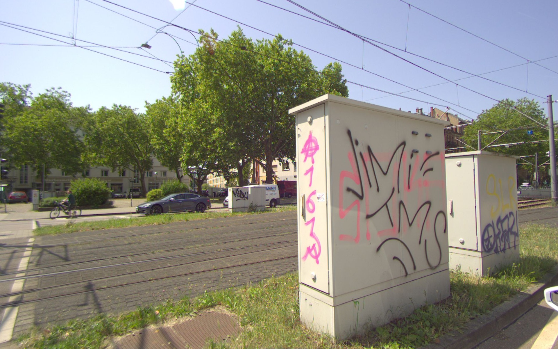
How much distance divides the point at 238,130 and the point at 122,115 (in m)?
30.8

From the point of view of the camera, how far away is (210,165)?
193 ft

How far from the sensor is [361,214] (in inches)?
106

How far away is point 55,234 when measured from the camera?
897cm

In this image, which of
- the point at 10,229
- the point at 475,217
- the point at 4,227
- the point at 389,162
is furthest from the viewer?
the point at 4,227

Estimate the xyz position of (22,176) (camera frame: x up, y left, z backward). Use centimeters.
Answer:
(-1, 5490, -6068)

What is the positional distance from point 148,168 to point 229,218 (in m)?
73.0

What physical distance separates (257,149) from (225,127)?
938 cm

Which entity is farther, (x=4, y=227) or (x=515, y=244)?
(x=4, y=227)

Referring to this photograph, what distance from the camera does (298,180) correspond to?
2.80 m

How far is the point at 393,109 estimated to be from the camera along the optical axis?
3022mm

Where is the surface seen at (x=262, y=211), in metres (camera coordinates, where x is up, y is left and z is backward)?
(-1.77, 0.98, -15.14)

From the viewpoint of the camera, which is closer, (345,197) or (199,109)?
(345,197)

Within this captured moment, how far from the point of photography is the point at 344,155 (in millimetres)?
2642

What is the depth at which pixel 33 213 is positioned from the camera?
18723 mm

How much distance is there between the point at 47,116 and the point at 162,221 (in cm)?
4406

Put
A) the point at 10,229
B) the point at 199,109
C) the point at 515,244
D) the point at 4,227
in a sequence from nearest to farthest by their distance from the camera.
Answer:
the point at 515,244 < the point at 10,229 < the point at 4,227 < the point at 199,109

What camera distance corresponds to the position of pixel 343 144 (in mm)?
2621

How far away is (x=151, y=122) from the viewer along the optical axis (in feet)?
167

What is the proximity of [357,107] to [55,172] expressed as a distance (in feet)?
262

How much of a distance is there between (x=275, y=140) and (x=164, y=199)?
22.8 meters

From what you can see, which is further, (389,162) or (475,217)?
(475,217)

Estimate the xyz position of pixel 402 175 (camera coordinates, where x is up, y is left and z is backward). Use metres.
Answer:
(0.01, -1.33, -3.13)
